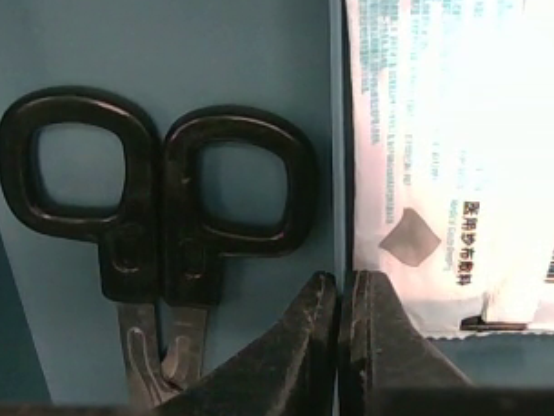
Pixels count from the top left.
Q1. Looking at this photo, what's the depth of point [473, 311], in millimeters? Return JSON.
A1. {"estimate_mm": 152}

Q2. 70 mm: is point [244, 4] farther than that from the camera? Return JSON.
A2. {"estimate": true}

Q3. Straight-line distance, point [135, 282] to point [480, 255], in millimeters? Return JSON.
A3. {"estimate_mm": 73}

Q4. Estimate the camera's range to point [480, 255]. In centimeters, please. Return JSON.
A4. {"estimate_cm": 14.3}

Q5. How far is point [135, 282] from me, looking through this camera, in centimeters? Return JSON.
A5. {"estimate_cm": 15.7}

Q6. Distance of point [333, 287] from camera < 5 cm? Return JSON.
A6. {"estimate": false}

